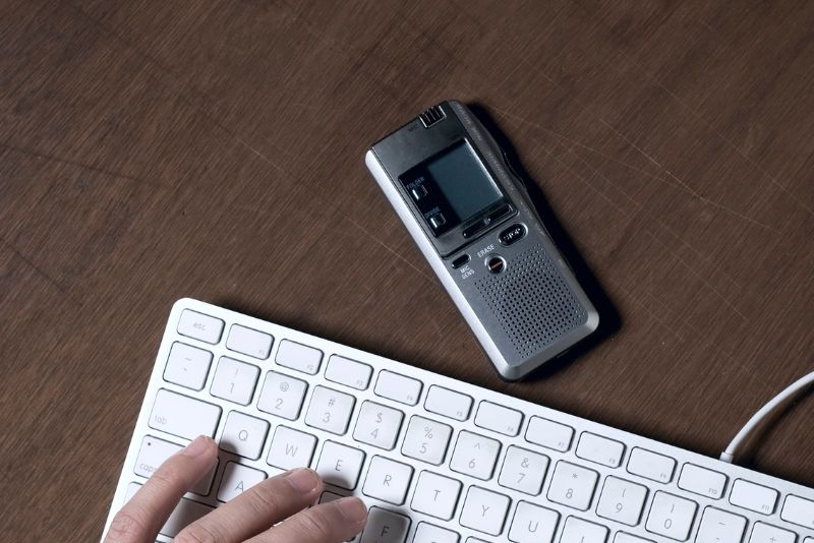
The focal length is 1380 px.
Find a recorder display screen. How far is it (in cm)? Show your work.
Position in the image: (451, 187)
Edge pixels: (409, 197), (490, 177)
Span in pixels = sqrt((490 - 409)^2 + (197 - 177)^2) = 83 px
Actual span ≈ 3.3 cm
Distance from the camera = focal length * actual span / span in pixels = 1380 * 3.3 / 83 = 54.9 cm
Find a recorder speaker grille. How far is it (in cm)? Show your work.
Position in the image: (532, 302)
Edge pixels: (506, 267), (560, 337)
Span in pixels = sqrt((560 - 506)^2 + (337 - 267)^2) = 88 px
Actual span ≈ 3.4 cm
Distance from the camera = focal length * actual span / span in pixels = 1380 * 3.4 / 88 = 53.3 cm
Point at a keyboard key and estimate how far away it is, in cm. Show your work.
Position in the image: (158, 458)
Edge pixels: (139, 448), (211, 485)
Span in pixels = sqrt((211 - 139)^2 + (485 - 448)^2) = 81 px
Actual span ≈ 3.0 cm
Distance from the camera = focal length * actual span / span in pixels = 1380 * 3.0 / 81 = 51.1 cm
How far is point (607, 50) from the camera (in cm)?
54.8
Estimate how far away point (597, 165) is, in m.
0.545
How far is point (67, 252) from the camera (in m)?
0.542
